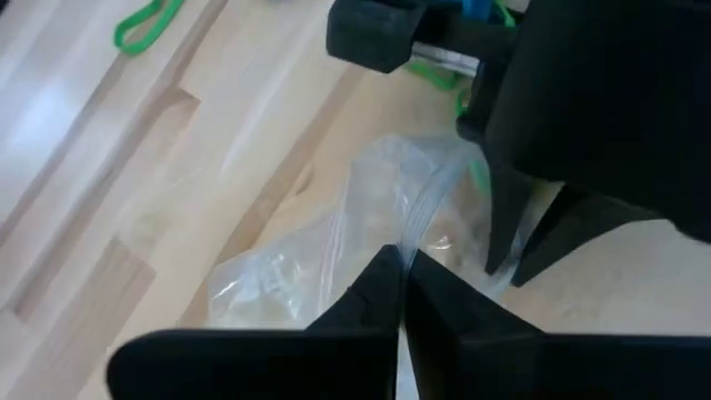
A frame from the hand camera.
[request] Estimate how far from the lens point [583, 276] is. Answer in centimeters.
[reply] Roughly 15.7 cm.
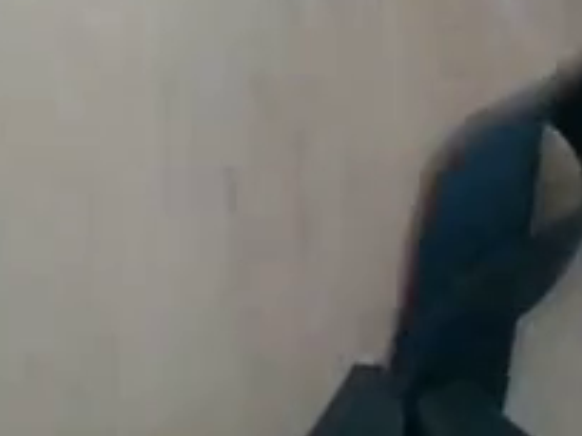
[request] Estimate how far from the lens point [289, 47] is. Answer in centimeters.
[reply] Roughly 13.0 cm.
